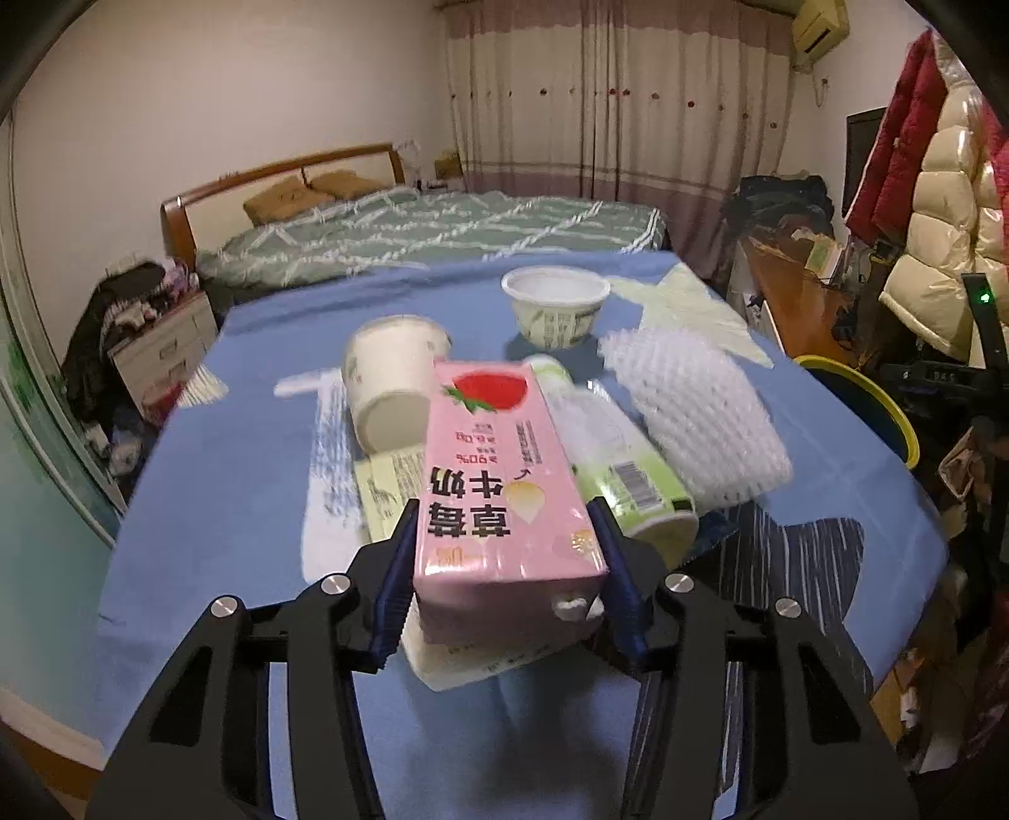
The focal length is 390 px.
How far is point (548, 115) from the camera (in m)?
2.423
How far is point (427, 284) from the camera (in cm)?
43.7
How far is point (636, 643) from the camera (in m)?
0.065
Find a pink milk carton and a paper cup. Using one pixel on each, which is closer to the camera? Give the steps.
Pink milk carton: at (509, 559), depth ≈ 9.3 cm
Paper cup: at (555, 303), depth ≈ 29.1 cm
Comparison: 9.3 < 29.1
Closer: pink milk carton
